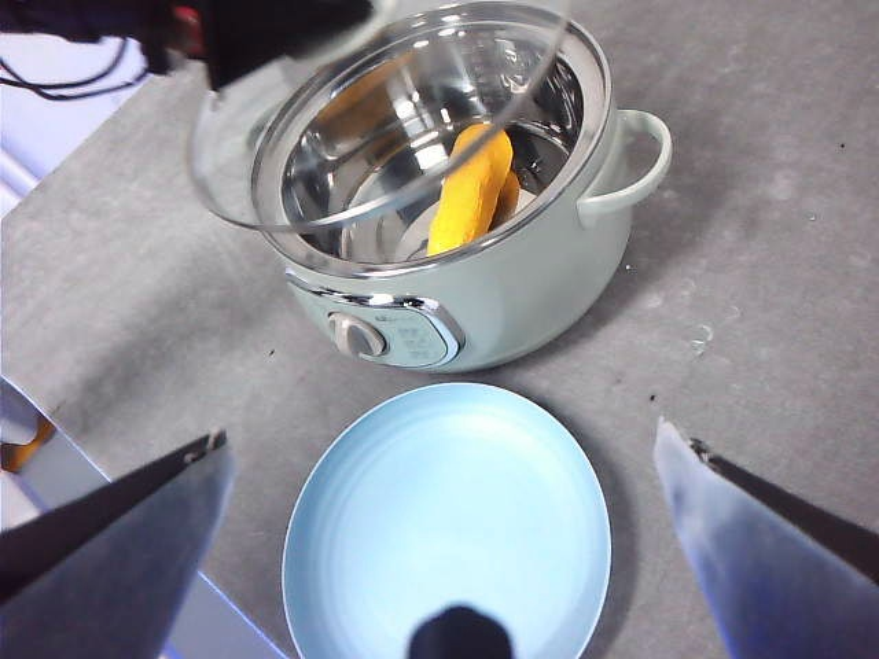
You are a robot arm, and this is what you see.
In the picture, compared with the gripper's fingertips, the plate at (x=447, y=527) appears lower.
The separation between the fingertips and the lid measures 361 mm.
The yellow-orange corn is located 306 mm from the end effector's fingertips.
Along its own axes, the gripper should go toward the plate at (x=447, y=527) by 2 mm to the left and 183 mm down.
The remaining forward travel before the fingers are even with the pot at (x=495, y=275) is 212 mm.
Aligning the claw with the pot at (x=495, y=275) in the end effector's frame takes 25 mm to the right and 24 mm down.
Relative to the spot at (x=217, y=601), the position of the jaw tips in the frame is higher.
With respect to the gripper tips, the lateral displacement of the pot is 25 mm to the right.
